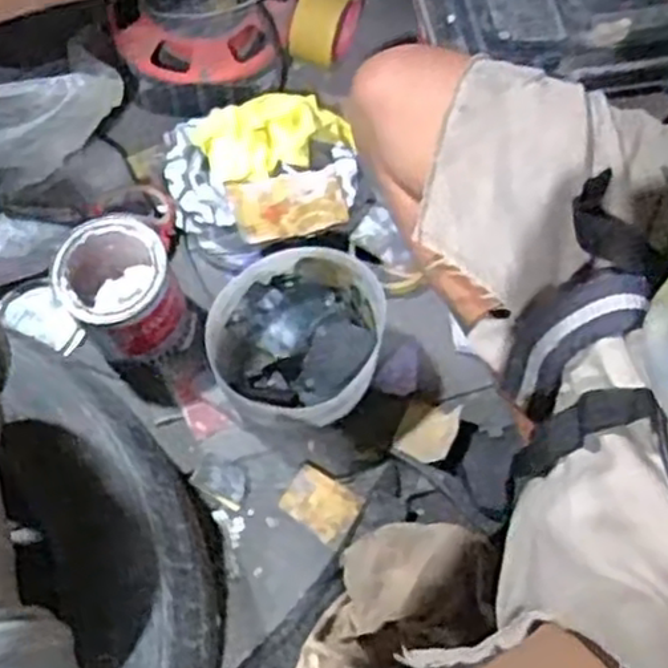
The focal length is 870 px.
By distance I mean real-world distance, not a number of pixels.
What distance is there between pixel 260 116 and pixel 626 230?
45.1 cm

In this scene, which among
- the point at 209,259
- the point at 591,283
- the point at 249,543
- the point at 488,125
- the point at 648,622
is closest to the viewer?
the point at 648,622

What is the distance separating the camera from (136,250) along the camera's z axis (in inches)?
33.05

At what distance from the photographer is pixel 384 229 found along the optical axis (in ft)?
2.941

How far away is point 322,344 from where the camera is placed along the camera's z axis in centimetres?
81.2

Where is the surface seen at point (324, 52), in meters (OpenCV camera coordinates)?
(-0.011, -0.313, 0.965)

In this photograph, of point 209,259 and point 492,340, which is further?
point 209,259

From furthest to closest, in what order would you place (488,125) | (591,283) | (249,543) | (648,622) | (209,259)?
(209,259) → (249,543) → (488,125) → (591,283) → (648,622)

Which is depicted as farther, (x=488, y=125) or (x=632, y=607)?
(x=488, y=125)

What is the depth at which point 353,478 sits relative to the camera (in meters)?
0.820

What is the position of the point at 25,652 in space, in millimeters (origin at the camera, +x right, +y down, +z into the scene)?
(-153, 158, 430)

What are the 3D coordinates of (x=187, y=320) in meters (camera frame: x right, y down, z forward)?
(-0.150, -0.014, 0.887)

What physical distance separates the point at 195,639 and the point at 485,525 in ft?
0.921

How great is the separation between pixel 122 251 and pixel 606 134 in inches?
17.83

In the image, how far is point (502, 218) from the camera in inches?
25.56

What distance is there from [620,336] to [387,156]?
27.2 cm

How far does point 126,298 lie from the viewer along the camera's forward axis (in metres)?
0.824

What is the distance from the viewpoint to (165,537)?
66.8cm

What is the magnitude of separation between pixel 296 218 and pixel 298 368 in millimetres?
165

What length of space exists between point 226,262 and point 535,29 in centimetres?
37.3

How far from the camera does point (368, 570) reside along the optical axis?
746mm

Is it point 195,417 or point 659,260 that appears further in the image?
point 195,417

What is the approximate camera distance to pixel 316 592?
781 millimetres
